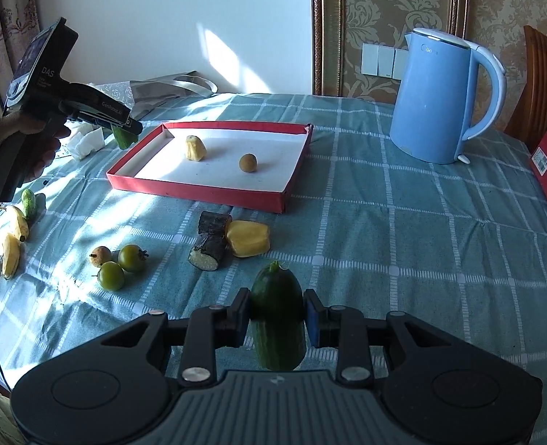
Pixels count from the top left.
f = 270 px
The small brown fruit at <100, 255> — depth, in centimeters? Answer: about 29.6 centimeters
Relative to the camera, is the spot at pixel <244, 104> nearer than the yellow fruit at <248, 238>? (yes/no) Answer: no
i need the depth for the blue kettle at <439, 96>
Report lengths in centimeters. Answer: about 35.1 centimeters
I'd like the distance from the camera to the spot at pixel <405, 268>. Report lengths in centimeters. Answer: about 28.2 centimeters
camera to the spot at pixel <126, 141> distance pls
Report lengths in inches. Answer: about 12.7 inches
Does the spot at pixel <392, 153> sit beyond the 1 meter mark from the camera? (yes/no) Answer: no
